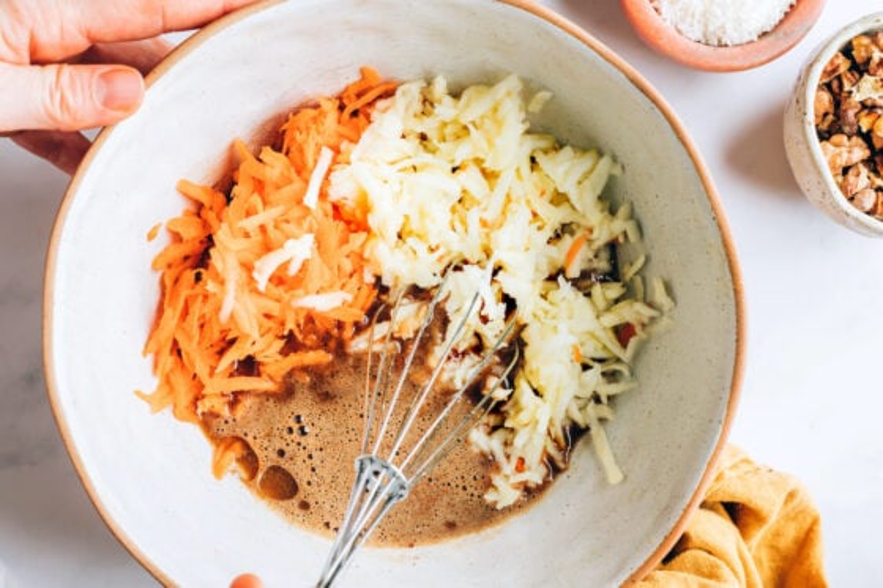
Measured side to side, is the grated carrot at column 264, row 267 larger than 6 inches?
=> no
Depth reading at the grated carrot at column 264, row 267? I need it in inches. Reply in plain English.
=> Roughly 20.9 inches.
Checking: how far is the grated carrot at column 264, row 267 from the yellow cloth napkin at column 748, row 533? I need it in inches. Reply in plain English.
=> About 8.3 inches.
